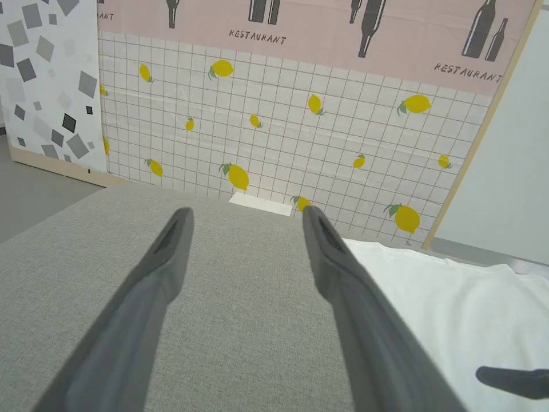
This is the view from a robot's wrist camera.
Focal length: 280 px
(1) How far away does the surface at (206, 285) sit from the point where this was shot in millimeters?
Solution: 321
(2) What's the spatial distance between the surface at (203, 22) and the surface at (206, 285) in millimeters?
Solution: 836
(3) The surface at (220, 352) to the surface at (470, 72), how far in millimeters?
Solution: 930
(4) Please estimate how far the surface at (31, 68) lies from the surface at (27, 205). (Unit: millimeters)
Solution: 546
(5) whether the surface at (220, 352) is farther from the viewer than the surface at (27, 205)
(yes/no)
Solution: no
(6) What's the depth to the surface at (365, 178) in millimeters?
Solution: 963
